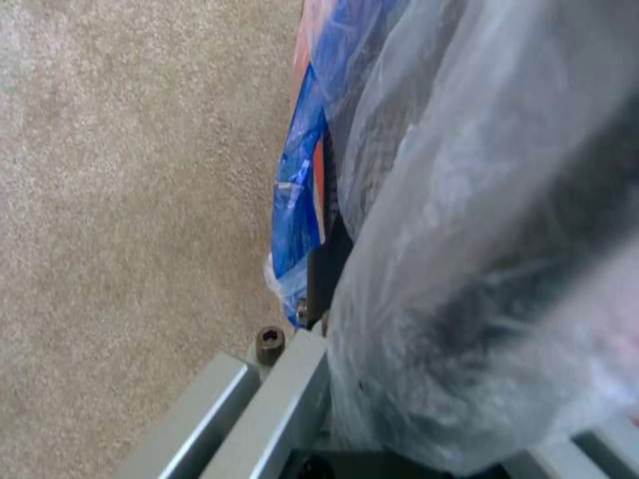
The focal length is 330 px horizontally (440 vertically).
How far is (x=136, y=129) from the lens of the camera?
12.49 inches

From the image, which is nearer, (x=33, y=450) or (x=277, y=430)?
(x=277, y=430)

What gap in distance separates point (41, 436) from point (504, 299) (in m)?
0.385

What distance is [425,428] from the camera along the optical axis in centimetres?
6.2

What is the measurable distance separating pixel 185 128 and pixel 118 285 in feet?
0.429

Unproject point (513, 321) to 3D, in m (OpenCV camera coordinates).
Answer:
(0.033, 0.011, 0.055)

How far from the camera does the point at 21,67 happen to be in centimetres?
30.0

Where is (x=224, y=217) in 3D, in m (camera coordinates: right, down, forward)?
(-0.095, -0.016, 0.328)

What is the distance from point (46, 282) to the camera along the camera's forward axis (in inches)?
11.61

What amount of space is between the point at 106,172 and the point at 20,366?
5.87 inches

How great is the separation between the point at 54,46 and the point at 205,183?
0.170 m

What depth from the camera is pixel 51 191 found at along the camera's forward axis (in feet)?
0.984

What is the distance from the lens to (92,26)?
31.5 cm

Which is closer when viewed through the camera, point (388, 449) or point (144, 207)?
point (388, 449)

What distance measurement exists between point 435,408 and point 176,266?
30.3 cm

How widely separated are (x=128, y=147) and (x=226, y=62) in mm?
117

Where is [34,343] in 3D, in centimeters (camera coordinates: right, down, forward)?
(-25.7, 7.1, 29.0)

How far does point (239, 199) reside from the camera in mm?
332

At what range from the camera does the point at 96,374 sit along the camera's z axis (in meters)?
0.298

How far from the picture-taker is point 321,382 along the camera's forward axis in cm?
7.9

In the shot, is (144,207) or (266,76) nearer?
(144,207)
